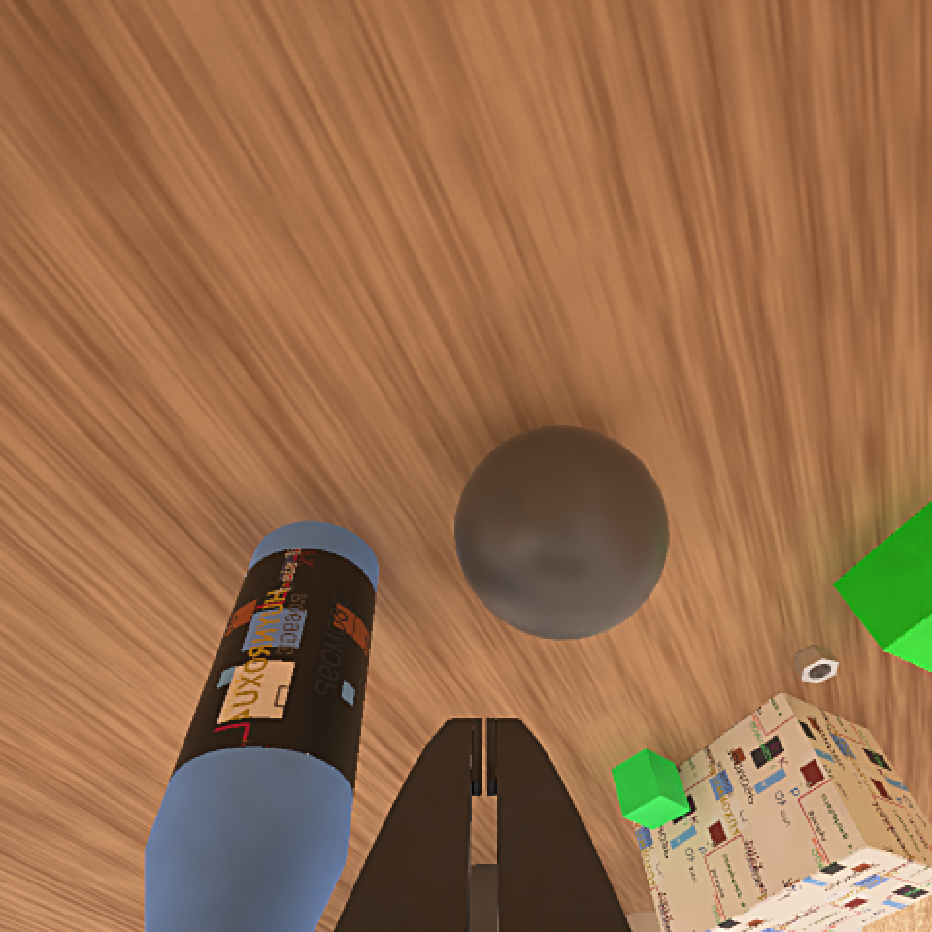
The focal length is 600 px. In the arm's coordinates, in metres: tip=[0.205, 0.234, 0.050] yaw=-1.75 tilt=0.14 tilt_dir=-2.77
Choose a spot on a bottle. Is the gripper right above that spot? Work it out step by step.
Bottle: pixel (270, 746)
Spot straight below the gripper: (470, 544)
Error right in the picture ≈ -0.053 m
Error up in the picture ≈ -0.027 m
Picture right, in the arm's axes = (cos(yaw), sin(yaw)) = (cos(-1.75), sin(-1.75)) = (-0.178, -0.984)
Picture up, in the arm's axes = (-sin(yaw), cos(yaw)) = (0.984, -0.178)
Move = error right × picture right + error up × picture up = -0.053 × (-0.178, -0.984) + (-0.027) × (0.984, -0.178) = (-0.017, 0.057) m
Target = tip + move = (0.205, 0.234) + (-0.017, 0.057) = (0.188, 0.291) m
Length of the move = √((-0.017)² + 0.057²) = 0.059 m
Lined up (within 0.02 m)? 0.059 ≥ 0.02, so no
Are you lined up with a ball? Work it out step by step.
Ball: pixel (562, 532)
Spot straight below the gripper: (470, 544)
Error right in the picture ≈ 0.024 m
Error up in the picture ≈ 0.013 m
Picture right, in the arm's axes = (cos(yaw), sin(yaw)) = (cos(-1.75), sin(-1.75)) = (-0.178, -0.984)
Picture up, in the arm's axes = (-sin(yaw), cos(yaw)) = (0.984, -0.178)
Move = error right × picture right + error up × picture up = 0.024 × (-0.178, -0.984) + 0.013 × (0.984, -0.178) = (0.009, -0.026) m
Target = tip + move = (0.205, 0.234) + (0.009, -0.026) = (0.214, 0.208) m
Length of the move = √(0.009² + (-0.026)²) = 0.028 m
Lined up (within 0.02 m)? 0.028 ≥ 0.02, so no
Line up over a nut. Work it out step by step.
Nut: pixel (814, 665)
Spot straight below the gripper: (470, 544)
Error right in the picture ≈ 0.159 m
Error up in the picture ≈ -0.120 m
Picture right, in the arm's axes = (cos(yaw), sin(yaw)) = (cos(-1.75), sin(-1.75)) = (-0.178, -0.984)
Picture up, in the arm's axes = (-sin(yaw), cos(yaw)) = (0.984, -0.178)
Move = error right × picture right + error up × picture up = 0.159 × (-0.178, -0.984) + (-0.120) × (0.984, -0.178) = (-0.146, -0.135) m
Target = tip + move = (0.205, 0.234) + (-0.146, -0.135) = (0.059, 0.099) m
Length of the move = √((-0.146)² + (-0.135)²) = 0.199 m
Already lined up (within 0.02 m)? 0.199 ≥ 0.02, so no
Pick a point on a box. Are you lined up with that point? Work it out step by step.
Box: pixel (791, 832)
Spot straight below the gripper: (470, 544)
Error right in the picture ≈ 0.139 m
Error up in the picture ≈ -0.174 m
Picture right, in the arm's axes = (cos(yaw), sin(yaw)) = (cos(-1.75), sin(-1.75)) = (-0.178, -0.984)
Picture up, in the arm's axes = (-sin(yaw), cos(yaw)) = (0.984, -0.178)
Move = error right × picture right + error up × picture up = 0.139 × (-0.178, -0.984) + (-0.174) × (0.984, -0.178) = (-0.196, -0.106) m
Target = tip + move = (0.205, 0.234) + (-0.196, -0.106) = (0.009, 0.128) m
Length of the move = √((-0.196)² + (-0.106)²) = 0.223 m
Lined up (within 0.02 m)? 0.223 ≥ 0.02, so no
